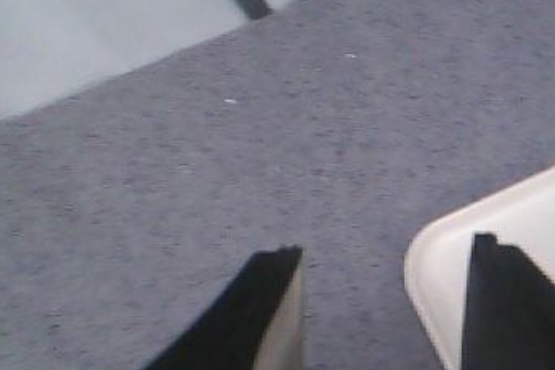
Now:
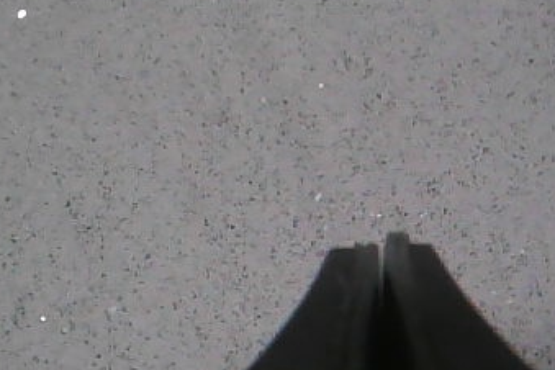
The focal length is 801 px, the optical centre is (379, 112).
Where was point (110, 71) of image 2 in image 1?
out of view
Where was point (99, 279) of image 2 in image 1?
out of view
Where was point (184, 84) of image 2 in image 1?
out of view
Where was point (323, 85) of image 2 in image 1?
out of view
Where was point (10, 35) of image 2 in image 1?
out of view
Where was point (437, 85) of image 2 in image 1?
out of view
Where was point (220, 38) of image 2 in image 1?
out of view
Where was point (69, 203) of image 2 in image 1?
out of view
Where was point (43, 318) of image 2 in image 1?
out of view
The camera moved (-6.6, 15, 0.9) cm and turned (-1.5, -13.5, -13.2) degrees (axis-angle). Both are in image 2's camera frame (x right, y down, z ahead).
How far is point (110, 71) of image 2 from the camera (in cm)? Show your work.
Same point in image 1: out of view, so can't triangulate
Depth by eye ≈ 51.3 cm
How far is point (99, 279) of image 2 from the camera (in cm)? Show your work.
Same point in image 1: out of view, so can't triangulate
Depth by eye ≈ 43.2 cm
